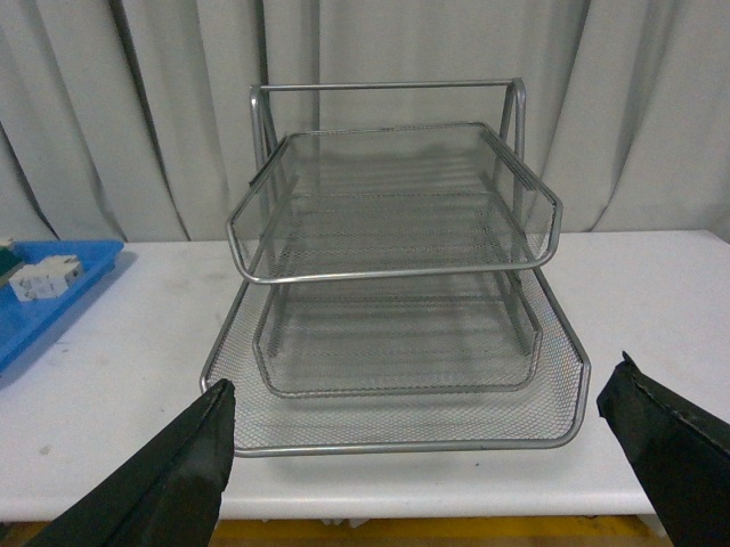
[INFO] forward reach from the jaw tips to the rack at (394,274): 217 millimeters.
